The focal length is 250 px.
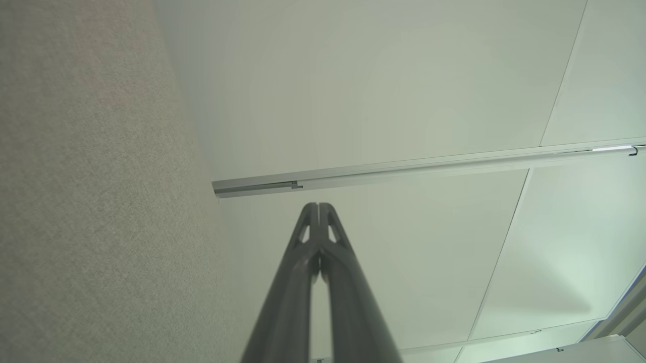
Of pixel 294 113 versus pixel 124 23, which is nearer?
pixel 124 23

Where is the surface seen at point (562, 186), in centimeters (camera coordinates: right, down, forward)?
(84.4, -1.2, 83.9)

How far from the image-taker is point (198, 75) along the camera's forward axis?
58.3 centimetres

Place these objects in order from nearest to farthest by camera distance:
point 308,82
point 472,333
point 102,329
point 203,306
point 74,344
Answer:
point 74,344 → point 102,329 → point 203,306 → point 308,82 → point 472,333

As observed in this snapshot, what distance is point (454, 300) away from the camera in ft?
3.49

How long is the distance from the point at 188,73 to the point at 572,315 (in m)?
2.04

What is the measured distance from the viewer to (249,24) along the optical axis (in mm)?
545

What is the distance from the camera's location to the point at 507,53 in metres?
0.64

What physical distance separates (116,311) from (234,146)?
1.814ft

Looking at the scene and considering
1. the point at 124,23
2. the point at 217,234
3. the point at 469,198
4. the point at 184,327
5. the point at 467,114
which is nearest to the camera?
the point at 124,23

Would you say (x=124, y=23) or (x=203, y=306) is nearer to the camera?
(x=124, y=23)

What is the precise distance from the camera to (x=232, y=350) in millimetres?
394

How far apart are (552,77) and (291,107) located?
0.75 m

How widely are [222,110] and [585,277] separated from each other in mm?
1697

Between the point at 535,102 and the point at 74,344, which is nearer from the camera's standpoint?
the point at 74,344

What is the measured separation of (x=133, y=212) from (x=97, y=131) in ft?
0.23

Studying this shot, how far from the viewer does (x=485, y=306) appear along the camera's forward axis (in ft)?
3.65

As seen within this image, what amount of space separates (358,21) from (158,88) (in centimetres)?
48.8

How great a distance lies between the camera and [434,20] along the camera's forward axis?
1.914 ft

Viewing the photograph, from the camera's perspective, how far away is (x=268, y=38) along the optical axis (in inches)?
22.19

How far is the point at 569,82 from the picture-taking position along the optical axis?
0.69 m

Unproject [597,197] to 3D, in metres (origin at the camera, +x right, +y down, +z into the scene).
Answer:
(1.038, 0.032, 0.882)

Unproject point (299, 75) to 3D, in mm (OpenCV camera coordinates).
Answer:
(-63, -286, 609)
